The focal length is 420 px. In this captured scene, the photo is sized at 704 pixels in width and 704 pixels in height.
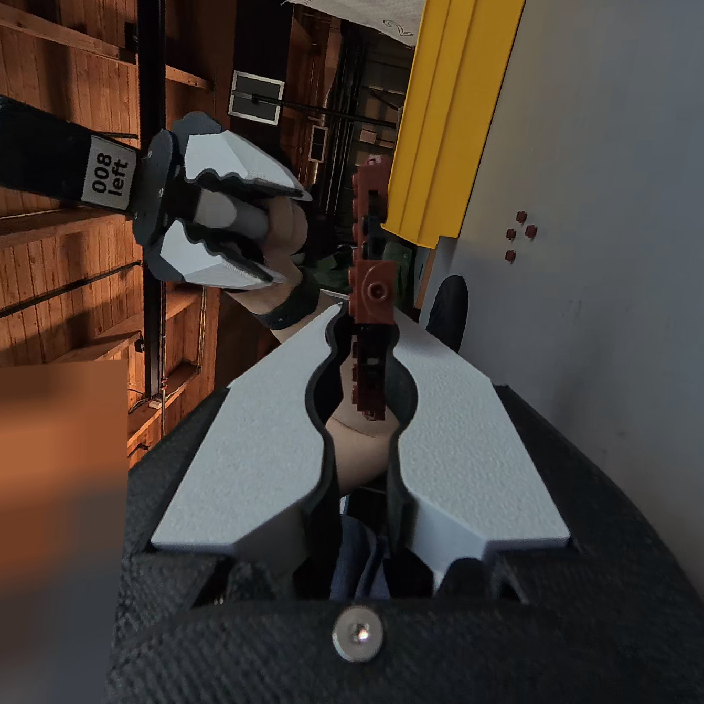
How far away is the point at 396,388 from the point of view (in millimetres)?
103

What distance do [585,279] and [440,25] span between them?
16.13 inches

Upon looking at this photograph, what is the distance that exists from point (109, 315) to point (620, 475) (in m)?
5.00

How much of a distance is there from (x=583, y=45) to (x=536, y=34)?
15.5 centimetres

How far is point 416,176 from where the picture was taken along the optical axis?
1.650ft

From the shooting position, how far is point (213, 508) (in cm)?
7.1

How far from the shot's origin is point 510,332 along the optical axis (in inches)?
10.03

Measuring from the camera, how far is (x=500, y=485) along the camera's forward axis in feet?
0.24

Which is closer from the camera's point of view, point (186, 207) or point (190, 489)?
point (190, 489)

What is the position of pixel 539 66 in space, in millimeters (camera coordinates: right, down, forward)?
(146, -221, 315)

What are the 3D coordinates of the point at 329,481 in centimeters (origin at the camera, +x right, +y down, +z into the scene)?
(-0.4, 2.2, 7.5)

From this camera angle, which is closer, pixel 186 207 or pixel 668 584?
pixel 668 584

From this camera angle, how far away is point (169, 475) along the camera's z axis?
0.251 ft

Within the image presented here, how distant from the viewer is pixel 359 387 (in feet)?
0.43

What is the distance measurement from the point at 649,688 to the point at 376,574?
35.6 cm

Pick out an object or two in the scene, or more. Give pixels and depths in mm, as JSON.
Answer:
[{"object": "assembly", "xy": [372, 272], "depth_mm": 105}, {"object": "yellow bin", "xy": [456, 97], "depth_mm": 464}]

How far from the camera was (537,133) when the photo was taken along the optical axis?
0.28 meters
